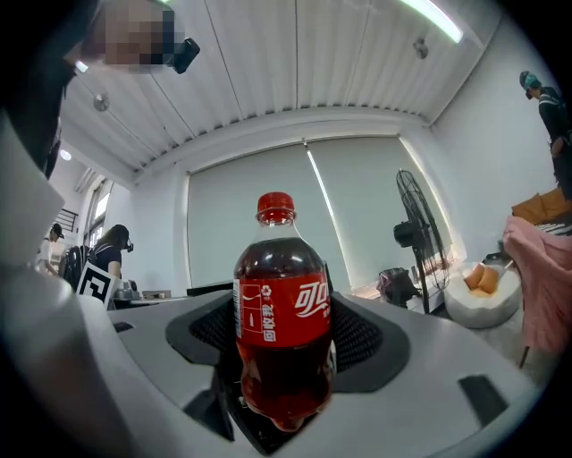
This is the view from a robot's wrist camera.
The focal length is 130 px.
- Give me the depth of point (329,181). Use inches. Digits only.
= 59.9
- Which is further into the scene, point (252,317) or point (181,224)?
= point (181,224)
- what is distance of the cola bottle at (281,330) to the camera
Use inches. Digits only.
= 2.8
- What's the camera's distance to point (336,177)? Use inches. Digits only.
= 60.2
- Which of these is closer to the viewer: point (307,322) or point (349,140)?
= point (307,322)
